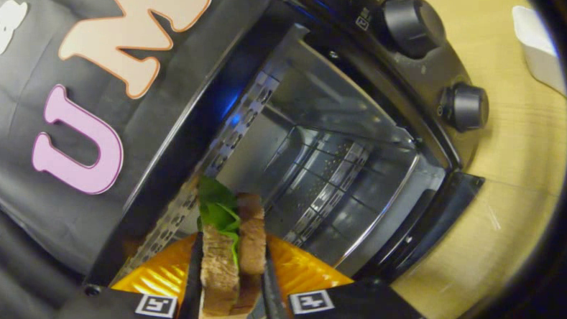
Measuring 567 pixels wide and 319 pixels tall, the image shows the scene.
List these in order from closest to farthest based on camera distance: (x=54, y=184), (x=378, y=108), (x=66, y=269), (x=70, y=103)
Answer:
(x=378, y=108) < (x=70, y=103) < (x=54, y=184) < (x=66, y=269)

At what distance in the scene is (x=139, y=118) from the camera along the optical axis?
0.471 metres

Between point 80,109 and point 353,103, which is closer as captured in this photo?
point 353,103

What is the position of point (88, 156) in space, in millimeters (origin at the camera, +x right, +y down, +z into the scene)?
(-493, 4, 451)

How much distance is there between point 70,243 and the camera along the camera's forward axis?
18.95 inches

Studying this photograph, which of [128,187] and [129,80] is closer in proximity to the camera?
[129,80]

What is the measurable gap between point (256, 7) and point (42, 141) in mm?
732

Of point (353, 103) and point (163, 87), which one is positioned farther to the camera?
point (163, 87)

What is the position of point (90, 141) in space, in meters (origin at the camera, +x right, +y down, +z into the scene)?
(-0.478, -0.042, 0.443)

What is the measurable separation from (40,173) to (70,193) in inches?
5.09

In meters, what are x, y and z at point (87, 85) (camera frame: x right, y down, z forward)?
(-0.466, -0.204, 0.396)

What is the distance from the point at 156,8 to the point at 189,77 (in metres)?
0.238

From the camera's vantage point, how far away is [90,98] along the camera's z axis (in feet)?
1.345

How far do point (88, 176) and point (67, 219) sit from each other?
0.211 meters

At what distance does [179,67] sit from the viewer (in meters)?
0.466

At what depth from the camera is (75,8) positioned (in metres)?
0.306

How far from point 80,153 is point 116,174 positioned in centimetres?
12.4

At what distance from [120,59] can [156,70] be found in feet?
0.329

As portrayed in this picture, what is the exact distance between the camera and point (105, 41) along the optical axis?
37.6 centimetres

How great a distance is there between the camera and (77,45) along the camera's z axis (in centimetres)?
34.8

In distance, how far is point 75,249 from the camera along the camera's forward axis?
1.612ft

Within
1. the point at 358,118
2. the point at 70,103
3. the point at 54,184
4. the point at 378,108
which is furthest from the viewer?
the point at 54,184

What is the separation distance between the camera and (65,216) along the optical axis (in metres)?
0.462
